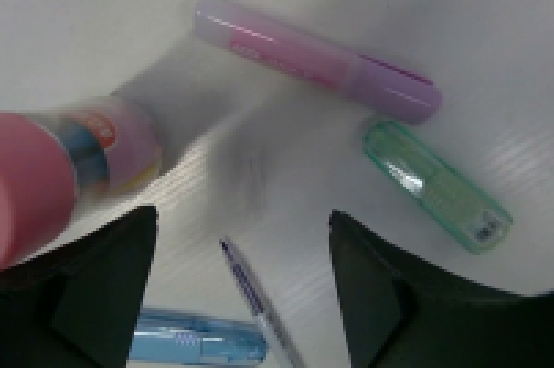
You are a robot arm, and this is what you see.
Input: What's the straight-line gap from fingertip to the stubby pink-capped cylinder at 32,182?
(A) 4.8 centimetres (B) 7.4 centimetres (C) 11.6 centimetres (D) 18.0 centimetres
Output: (B)
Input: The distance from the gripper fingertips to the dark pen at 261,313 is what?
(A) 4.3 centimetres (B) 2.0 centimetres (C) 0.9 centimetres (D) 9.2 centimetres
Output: (D)
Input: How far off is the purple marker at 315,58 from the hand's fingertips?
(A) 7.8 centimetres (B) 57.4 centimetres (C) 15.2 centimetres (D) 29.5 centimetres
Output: (A)
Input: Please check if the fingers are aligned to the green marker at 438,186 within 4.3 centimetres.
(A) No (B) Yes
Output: (A)
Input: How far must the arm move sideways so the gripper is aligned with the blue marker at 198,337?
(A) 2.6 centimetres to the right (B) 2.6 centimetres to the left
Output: (B)
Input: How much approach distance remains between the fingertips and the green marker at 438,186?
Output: 3.2 centimetres
